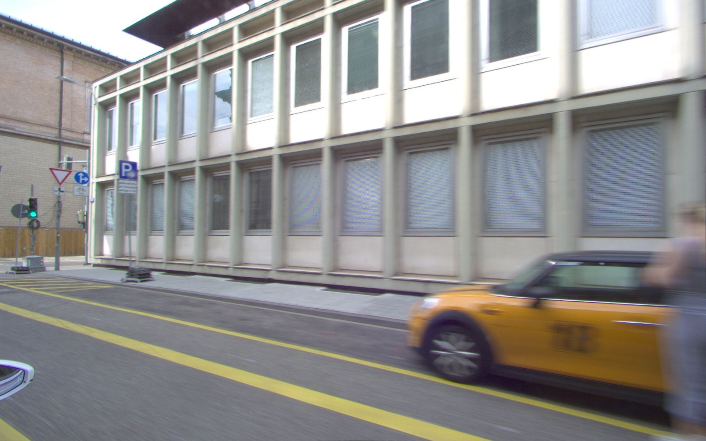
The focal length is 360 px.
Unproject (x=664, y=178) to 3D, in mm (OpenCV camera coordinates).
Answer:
(5739, -874, 6659)

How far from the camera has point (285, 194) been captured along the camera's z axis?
11.5 metres

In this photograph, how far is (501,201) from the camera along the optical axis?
8.17 m

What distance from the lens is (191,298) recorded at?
9025 millimetres

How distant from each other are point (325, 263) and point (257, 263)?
118 inches

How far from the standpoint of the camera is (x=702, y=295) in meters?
2.57

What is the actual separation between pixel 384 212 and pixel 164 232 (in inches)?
380

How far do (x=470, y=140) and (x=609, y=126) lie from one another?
8.65 feet

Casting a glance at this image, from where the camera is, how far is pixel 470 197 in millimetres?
8177

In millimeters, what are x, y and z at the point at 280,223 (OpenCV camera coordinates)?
(-2279, -109, 11322)

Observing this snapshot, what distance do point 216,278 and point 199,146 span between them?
15.7 ft

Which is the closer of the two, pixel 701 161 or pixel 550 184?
pixel 701 161

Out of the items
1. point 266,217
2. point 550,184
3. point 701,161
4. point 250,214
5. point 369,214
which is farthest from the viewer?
point 266,217

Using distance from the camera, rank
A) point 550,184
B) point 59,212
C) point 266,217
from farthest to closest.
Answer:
point 59,212 → point 266,217 → point 550,184

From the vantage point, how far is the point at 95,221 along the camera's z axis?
1732 centimetres

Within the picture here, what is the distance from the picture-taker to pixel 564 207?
721cm

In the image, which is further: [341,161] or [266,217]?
[266,217]

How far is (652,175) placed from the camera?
22.3 ft

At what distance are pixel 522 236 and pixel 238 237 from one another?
884cm

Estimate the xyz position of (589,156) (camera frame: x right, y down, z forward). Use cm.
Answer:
(478, -139, 730)

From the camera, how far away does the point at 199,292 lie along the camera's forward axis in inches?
377

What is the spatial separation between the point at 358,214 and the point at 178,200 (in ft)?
27.6

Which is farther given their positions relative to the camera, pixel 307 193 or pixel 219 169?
pixel 219 169
